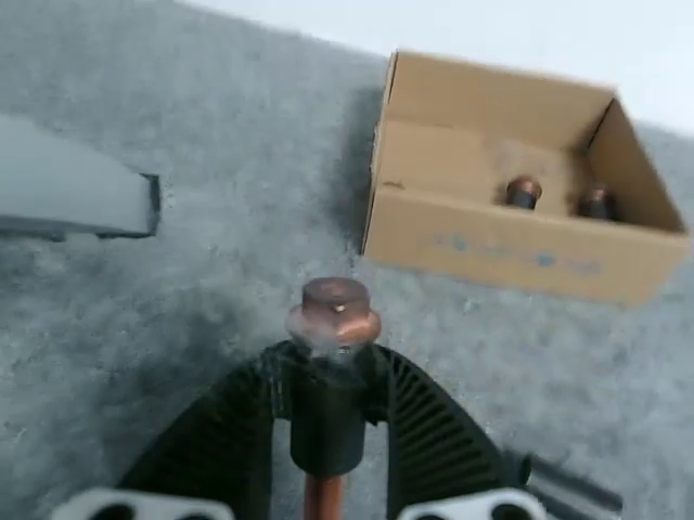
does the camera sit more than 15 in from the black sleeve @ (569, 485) no
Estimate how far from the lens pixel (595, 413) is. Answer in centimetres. 21.5 cm
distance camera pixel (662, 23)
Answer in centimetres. 37.5 cm
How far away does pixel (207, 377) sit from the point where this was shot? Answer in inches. 7.9 in
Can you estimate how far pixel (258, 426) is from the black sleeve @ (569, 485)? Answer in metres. 0.136 m
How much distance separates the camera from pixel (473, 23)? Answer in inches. 16.2 in
